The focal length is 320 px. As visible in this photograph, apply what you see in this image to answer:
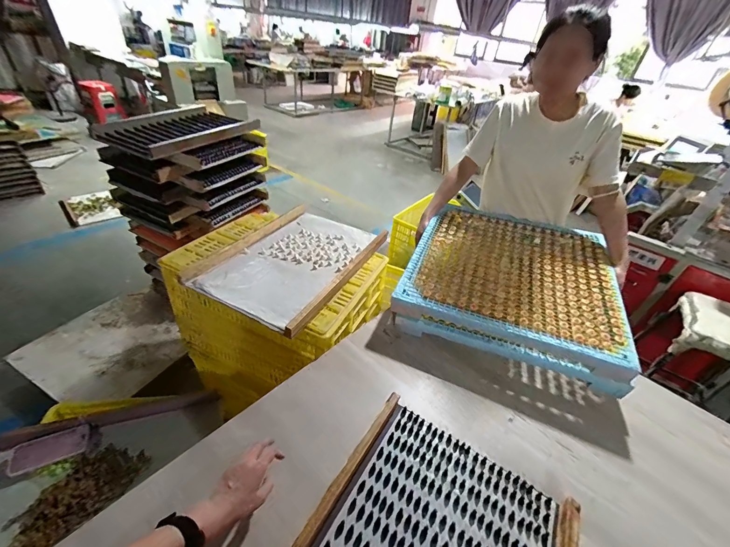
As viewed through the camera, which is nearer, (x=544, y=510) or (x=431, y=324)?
(x=544, y=510)

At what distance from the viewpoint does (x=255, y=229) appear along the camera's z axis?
3.692ft

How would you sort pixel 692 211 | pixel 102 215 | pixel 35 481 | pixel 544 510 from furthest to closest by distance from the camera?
pixel 102 215 → pixel 692 211 → pixel 35 481 → pixel 544 510

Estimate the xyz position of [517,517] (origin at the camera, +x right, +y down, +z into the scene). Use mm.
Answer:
(282, 452, 583)

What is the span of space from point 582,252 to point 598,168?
26.7 centimetres

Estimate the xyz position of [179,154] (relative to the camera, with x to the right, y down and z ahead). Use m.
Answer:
(-0.691, -0.441, 1.176)

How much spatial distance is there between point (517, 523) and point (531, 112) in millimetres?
1103

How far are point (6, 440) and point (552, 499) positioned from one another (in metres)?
1.286

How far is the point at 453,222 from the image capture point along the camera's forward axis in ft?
3.805

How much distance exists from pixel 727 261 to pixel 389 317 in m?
1.396

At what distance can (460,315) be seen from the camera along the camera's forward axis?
84.3cm

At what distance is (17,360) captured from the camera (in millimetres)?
1227

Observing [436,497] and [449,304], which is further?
[449,304]

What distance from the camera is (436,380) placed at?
823 millimetres

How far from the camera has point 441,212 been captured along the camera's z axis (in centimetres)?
119.2

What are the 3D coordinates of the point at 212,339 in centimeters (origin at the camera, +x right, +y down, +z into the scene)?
(-53.1, 23.3, 110.3)

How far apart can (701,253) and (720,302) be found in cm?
20.2

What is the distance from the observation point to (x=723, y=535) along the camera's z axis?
0.663 m

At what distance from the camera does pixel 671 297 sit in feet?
4.471

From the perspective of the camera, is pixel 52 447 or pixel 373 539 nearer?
pixel 373 539

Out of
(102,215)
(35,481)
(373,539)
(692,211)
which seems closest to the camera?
(373,539)

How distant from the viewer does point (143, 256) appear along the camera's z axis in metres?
1.523

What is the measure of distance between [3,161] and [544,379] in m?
2.907
